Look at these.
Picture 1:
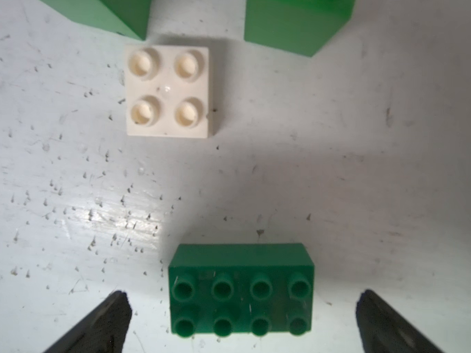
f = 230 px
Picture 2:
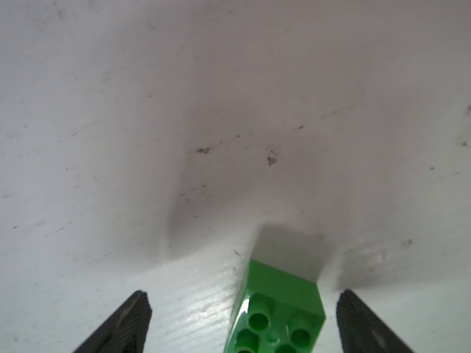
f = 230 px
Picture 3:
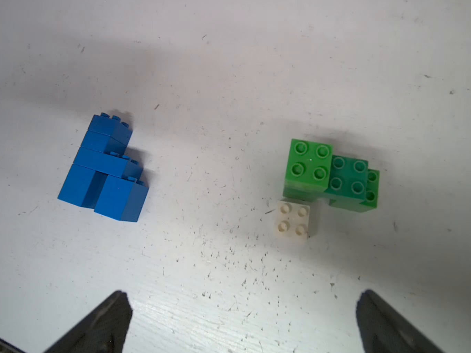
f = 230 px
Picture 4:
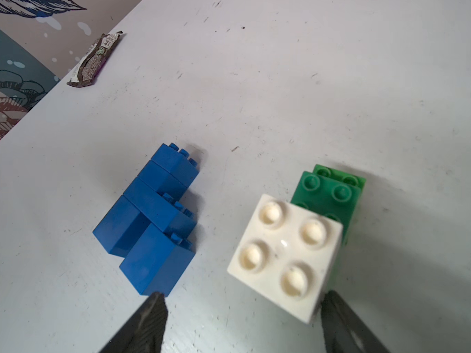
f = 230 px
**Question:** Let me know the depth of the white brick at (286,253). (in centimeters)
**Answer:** Around 8.3 cm.

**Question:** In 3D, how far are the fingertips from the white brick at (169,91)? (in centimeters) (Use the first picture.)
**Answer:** 8.4 cm away.

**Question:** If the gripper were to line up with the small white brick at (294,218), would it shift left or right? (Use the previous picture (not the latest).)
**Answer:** right

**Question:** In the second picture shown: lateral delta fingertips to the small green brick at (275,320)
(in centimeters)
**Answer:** Around 1.2 cm to the right.

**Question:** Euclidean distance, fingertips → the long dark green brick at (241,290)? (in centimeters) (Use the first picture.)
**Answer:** About 0.6 cm.

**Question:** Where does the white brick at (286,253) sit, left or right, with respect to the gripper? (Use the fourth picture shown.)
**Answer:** That's right.

